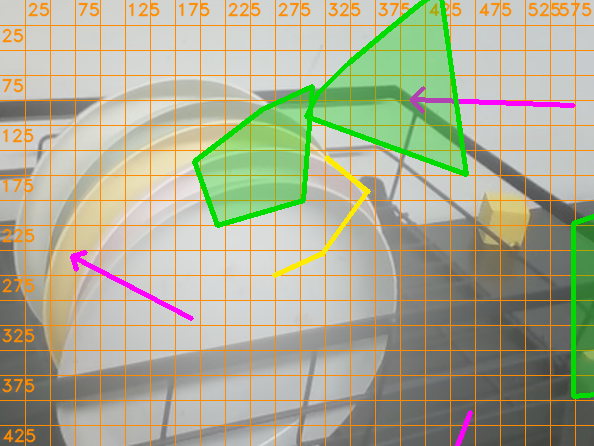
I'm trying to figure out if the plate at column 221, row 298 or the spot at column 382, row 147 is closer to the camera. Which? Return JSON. {"value": "plate at column 221, row 298"}
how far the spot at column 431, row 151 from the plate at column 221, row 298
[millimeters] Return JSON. {"value_mm": 403}
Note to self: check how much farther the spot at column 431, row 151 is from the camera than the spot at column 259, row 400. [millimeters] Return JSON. {"value_mm": 316}
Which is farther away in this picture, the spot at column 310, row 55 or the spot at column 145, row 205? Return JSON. {"value": "spot at column 310, row 55"}
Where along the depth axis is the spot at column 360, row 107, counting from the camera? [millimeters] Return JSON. {"value_mm": 780}
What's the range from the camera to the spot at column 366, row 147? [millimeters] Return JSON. {"value_mm": 803}
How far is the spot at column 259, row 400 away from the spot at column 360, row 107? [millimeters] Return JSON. {"value_mm": 331}
